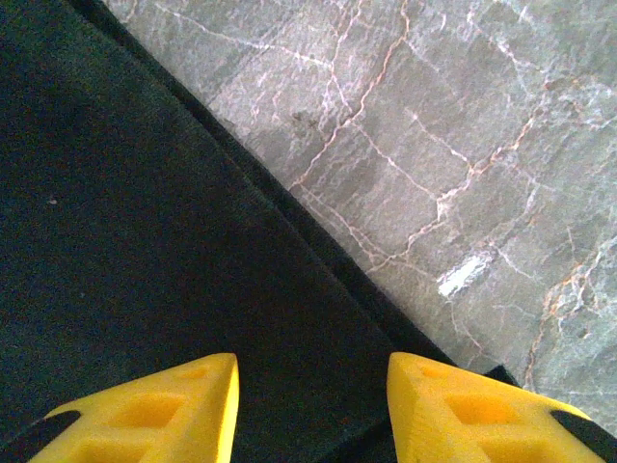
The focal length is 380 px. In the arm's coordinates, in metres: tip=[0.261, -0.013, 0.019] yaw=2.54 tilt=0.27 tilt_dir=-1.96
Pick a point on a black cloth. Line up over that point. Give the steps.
Black cloth: at (157, 253)
Spot straight below the gripper: (314, 367)
Gap right in the image ≈ -0.040 m
Gap up in the image ≈ 0.028 m
Image right, in the arm's axes = (cos(yaw), sin(yaw)) = (cos(2.54), sin(2.54)) = (-0.824, 0.566)
Image up, in the arm's axes = (-sin(yaw), cos(yaw)) = (-0.566, -0.824)
Move = gap right · image right + gap up · image up = -0.040 · (-0.824, 0.566) + 0.028 · (-0.566, -0.824) = (0.017, -0.046) m
Target = tip + move = (0.261, -0.013) + (0.017, -0.046) = (0.278, -0.059) m
Length of the move = √(0.017² + (-0.046)²) = 0.049 m
Lined up already (within 0.02 m)? 0.049 ≥ 0.02, so no
